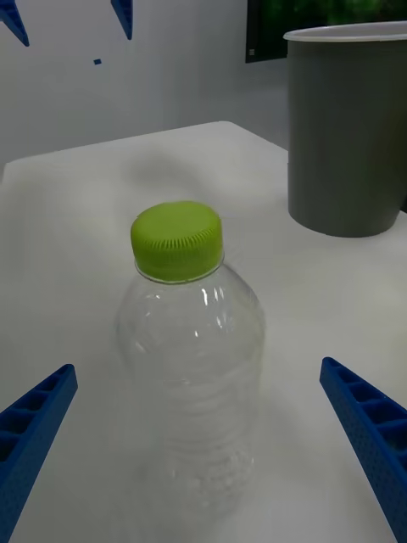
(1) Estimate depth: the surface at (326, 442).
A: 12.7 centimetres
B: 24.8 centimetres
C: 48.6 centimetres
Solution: B
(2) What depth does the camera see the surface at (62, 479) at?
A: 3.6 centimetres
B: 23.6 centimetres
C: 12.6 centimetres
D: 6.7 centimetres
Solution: B
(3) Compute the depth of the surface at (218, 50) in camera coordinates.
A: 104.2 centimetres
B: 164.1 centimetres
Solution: B
